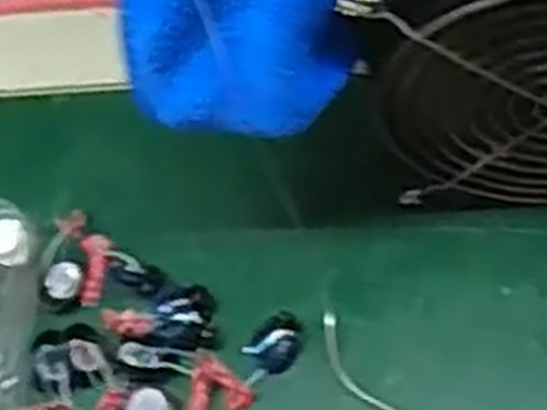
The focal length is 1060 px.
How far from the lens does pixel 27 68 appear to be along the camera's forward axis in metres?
0.454

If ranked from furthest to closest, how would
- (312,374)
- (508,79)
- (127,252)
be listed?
(127,252)
(312,374)
(508,79)

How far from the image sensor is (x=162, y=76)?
329 millimetres

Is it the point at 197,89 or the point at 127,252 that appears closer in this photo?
the point at 197,89

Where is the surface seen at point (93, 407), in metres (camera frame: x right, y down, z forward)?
(-0.056, 0.065, 0.368)

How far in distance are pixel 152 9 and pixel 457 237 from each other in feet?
0.423

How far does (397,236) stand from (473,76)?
0.266 ft

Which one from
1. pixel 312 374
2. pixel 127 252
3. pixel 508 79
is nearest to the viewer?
pixel 508 79

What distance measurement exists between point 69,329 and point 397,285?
108 mm

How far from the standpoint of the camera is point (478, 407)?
339 mm

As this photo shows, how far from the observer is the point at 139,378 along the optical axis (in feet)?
1.217

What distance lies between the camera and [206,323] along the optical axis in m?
0.367

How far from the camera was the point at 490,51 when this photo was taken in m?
0.298

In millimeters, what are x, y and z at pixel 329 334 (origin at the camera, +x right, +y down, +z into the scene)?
(19, 43, 359)

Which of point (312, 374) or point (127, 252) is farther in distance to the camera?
point (127, 252)

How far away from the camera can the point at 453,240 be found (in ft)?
1.206

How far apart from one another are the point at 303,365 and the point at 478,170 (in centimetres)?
8.6

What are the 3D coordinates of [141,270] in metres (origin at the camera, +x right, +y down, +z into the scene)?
(-0.044, 0.022, 0.387)

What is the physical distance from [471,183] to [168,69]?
0.109 m

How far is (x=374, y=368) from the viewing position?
0.351 m

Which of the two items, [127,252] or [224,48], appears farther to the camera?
[127,252]

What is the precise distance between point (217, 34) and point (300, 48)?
0.088ft

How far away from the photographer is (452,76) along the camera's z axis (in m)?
0.313
